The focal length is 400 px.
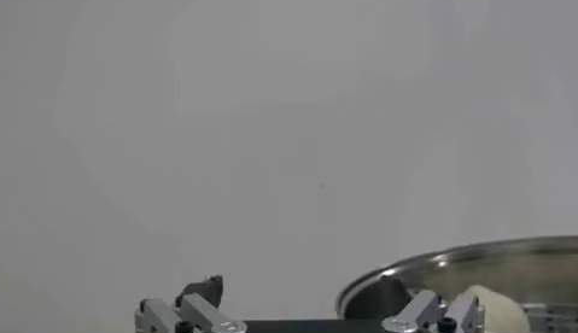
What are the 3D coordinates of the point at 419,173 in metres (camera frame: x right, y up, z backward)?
(0.216, -0.012, -0.662)

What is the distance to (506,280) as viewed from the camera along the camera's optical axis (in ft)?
1.44

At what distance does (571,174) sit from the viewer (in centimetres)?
69.2

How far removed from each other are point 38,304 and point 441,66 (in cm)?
73.7

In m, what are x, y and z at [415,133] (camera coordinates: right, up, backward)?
(0.210, 0.054, -0.665)

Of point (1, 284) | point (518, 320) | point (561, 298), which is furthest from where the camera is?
point (1, 284)

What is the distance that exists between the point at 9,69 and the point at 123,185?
23.5cm

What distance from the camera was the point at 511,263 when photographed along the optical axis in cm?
44.0

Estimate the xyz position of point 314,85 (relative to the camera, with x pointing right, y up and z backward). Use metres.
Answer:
(0.040, 0.129, -0.645)

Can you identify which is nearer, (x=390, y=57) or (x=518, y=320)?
(x=518, y=320)

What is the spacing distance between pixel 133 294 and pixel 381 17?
1.943ft

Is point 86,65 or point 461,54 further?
point 461,54

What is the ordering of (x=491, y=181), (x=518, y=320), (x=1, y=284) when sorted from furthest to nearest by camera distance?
(x=491, y=181), (x=1, y=284), (x=518, y=320)

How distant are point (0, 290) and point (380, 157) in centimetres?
61.4

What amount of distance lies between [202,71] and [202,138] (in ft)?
0.34

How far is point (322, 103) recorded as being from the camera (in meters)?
0.65

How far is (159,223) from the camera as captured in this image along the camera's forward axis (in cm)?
59.9

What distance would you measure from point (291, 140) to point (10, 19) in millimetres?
451

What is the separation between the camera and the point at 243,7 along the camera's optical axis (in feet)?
2.08

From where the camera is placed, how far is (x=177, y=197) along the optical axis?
0.60 m

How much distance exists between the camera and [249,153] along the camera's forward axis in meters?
0.62

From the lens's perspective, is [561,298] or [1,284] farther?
[1,284]

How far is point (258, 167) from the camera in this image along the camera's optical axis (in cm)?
62.6
